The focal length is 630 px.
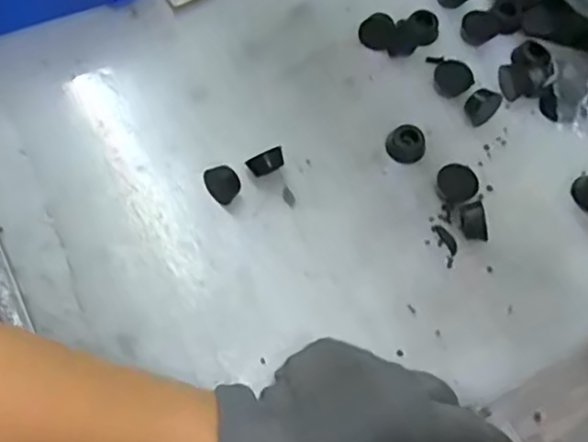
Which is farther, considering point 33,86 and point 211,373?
point 33,86

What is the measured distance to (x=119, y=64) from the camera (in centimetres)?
42.0

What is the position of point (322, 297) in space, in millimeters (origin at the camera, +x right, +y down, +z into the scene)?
(16, 45, 386)

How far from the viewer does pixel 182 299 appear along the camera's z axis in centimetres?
37.4

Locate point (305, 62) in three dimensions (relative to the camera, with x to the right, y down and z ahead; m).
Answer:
(0.008, -0.110, 0.436)

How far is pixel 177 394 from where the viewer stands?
30.7 centimetres

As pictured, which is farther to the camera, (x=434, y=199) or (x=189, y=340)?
(x=434, y=199)

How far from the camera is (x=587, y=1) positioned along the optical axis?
1.352ft

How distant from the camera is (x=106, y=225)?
1.259 feet

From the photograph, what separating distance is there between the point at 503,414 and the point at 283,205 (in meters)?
0.170

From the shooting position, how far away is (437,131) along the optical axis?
423 millimetres

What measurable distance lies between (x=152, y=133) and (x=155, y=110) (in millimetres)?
16

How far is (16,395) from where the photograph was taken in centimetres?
28.2

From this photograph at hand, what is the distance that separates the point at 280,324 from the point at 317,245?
5.5cm

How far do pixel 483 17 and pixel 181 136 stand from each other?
0.227m

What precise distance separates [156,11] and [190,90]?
0.068 m

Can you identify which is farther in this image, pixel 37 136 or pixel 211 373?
pixel 37 136

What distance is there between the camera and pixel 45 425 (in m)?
0.284

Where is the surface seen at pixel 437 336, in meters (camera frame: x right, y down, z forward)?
(0.080, 0.066, 0.378)

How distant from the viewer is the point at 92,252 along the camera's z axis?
0.377 meters

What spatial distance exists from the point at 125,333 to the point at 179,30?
209 mm
